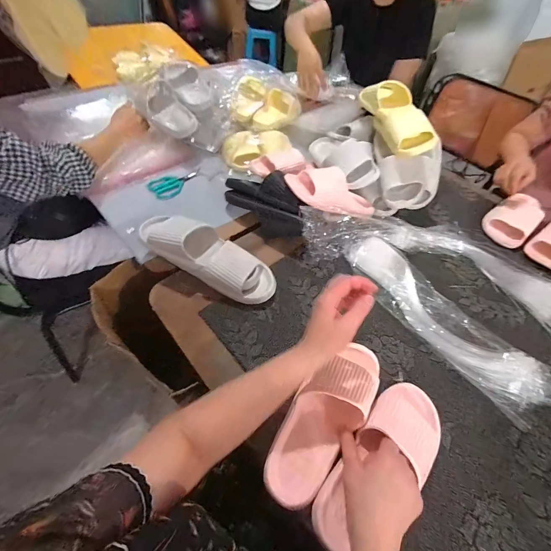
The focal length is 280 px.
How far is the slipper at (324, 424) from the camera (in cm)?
43.6
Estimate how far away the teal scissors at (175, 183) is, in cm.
77.9
